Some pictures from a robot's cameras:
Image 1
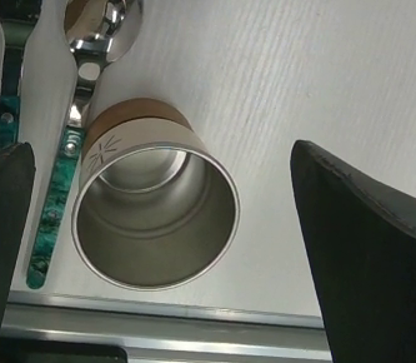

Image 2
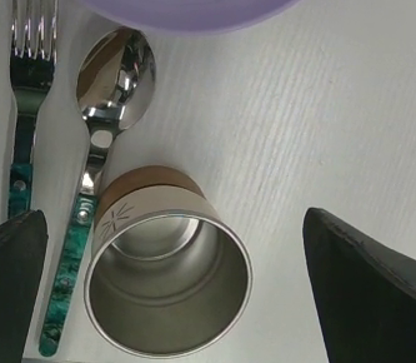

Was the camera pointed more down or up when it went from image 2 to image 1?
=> down
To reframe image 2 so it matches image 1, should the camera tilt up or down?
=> down
